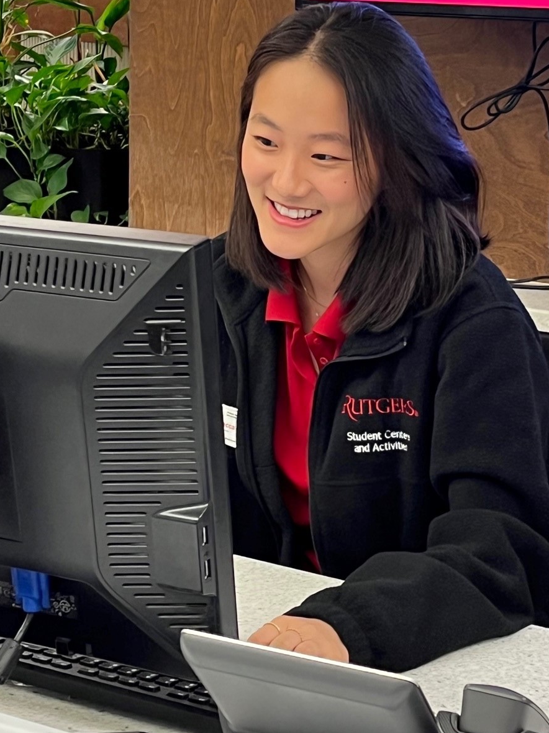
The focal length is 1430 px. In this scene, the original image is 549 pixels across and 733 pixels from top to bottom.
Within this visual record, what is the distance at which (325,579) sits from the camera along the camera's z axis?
1.45m

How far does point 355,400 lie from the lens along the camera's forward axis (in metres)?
1.53

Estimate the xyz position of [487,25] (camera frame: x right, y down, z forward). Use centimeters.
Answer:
(40, -64, 265)

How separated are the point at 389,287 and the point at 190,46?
1.54 m

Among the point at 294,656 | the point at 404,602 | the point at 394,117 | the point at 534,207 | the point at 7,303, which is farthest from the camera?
the point at 534,207

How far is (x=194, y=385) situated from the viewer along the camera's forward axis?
1.00 metres

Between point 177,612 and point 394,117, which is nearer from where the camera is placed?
point 177,612

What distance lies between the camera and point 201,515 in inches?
39.8

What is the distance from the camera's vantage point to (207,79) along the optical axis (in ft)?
9.61

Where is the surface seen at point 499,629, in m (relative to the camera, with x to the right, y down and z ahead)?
(0.20, 0.24, 1.28)

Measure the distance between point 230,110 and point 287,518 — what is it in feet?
4.76

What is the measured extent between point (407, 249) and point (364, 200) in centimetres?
7

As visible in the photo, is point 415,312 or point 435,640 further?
point 415,312

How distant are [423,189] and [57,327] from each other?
668 millimetres

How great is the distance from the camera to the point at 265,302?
166cm

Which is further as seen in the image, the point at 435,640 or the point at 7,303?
the point at 435,640

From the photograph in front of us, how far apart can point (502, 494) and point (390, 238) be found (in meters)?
0.33

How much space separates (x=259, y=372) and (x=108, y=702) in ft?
1.81

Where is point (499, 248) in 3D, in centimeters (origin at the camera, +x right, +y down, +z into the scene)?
(43, -23, 273)

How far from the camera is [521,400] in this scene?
1.46 m

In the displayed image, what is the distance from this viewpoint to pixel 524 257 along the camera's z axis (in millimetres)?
2704

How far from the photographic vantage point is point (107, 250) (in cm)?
100

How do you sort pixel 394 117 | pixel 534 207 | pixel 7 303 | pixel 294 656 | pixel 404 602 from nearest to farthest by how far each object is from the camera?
1. pixel 294 656
2. pixel 7 303
3. pixel 404 602
4. pixel 394 117
5. pixel 534 207
